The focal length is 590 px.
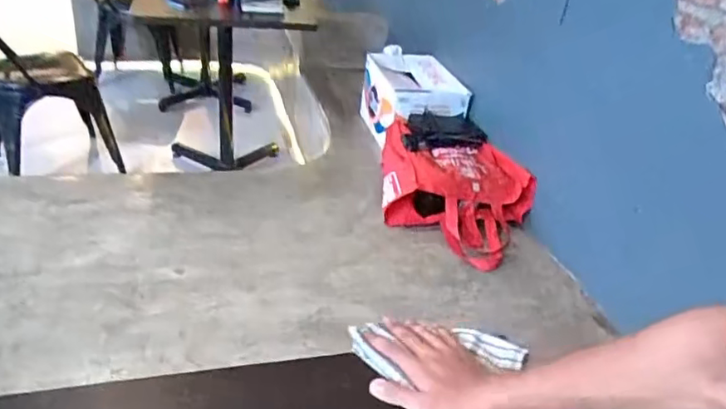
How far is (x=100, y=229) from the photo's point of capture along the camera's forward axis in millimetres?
1445

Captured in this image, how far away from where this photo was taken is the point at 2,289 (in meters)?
1.166

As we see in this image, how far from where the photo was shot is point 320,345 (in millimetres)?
1184

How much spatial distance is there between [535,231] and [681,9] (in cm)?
65.9

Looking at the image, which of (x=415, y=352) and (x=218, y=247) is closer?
(x=415, y=352)

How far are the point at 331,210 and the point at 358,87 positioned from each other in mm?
1473

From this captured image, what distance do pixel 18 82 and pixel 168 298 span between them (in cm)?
142.3

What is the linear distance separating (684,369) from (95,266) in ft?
3.979

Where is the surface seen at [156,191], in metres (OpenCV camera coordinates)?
(-0.576, -0.036, 1.633)

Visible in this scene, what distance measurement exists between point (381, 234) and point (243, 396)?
88.3 centimetres

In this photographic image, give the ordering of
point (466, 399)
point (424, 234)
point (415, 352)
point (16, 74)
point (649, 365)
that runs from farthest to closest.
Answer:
point (16, 74) > point (424, 234) > point (415, 352) > point (466, 399) > point (649, 365)

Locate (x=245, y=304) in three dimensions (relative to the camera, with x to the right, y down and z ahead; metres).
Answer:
(-0.252, 0.215, 1.255)

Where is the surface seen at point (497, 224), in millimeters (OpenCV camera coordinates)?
(357, 54, 1556)

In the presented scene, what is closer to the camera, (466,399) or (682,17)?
(466,399)

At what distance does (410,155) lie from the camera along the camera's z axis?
168.6 cm

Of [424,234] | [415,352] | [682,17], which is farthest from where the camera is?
[424,234]

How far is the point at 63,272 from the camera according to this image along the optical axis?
49.53 inches

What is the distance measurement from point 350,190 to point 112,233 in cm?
59.5

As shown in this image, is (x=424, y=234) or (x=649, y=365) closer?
(x=649, y=365)

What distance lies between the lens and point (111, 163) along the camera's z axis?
243.8 centimetres

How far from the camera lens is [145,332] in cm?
115.2

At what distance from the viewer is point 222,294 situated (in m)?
1.265

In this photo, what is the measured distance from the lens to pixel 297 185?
159.8 cm
